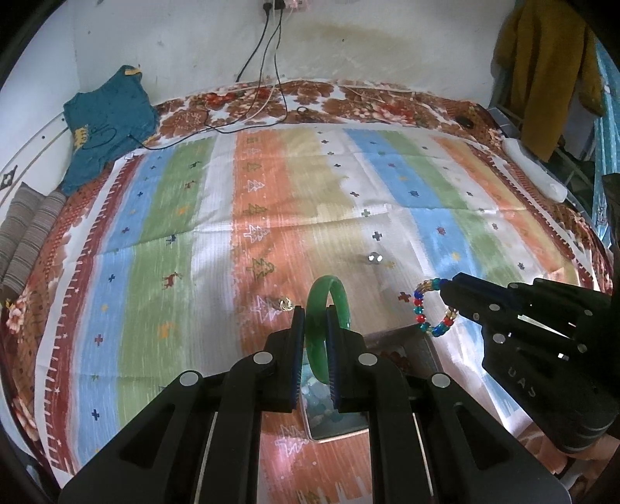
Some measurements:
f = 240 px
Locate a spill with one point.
spill not found
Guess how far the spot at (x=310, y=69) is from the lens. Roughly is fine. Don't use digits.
seventy-six centimetres
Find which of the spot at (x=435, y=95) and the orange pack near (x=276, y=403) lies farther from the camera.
not in view
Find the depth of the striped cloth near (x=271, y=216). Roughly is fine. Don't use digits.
thirty-nine centimetres
